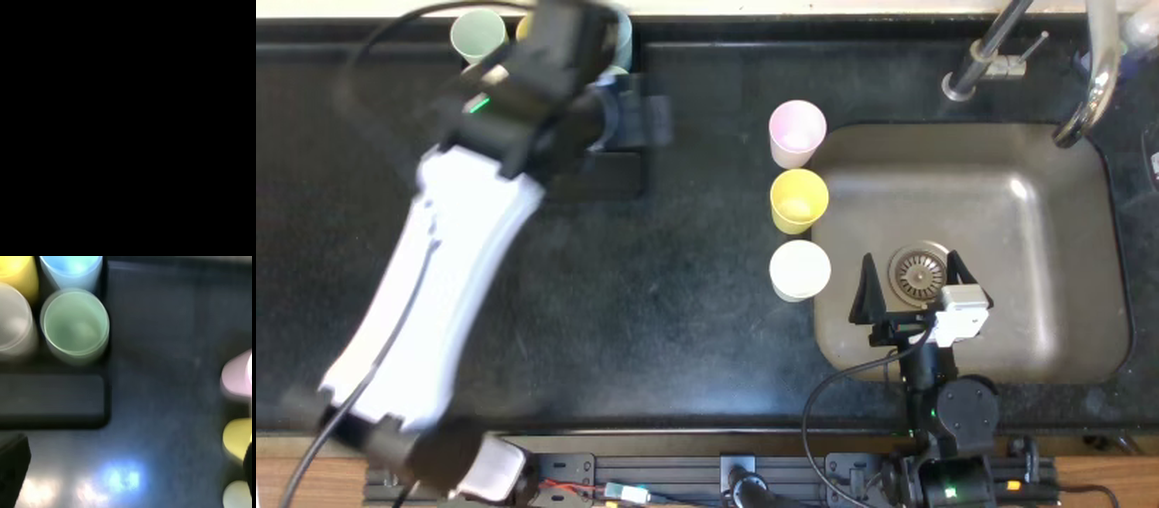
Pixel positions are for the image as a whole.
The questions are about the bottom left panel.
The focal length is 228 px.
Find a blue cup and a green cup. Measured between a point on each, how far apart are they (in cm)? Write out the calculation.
Blue cup: pixel (71, 266), depth ≈ 27.2 cm
Green cup: pixel (75, 325), depth ≈ 28.2 cm
Difference in the image plane ≈ 6.9 cm
Depth difference = 28.2 - 27.2 = 1.0 cm
Distance = √(difference in the image plane² + depth difference²) = √(6.9² + 1.0²) = 7.0 cm
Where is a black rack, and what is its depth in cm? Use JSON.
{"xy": [19, 399], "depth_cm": 32.1}
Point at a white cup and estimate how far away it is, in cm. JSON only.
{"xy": [239, 496], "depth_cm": 33.4}
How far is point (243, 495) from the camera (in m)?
0.330
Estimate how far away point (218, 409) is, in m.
0.370
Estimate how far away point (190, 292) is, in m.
0.378
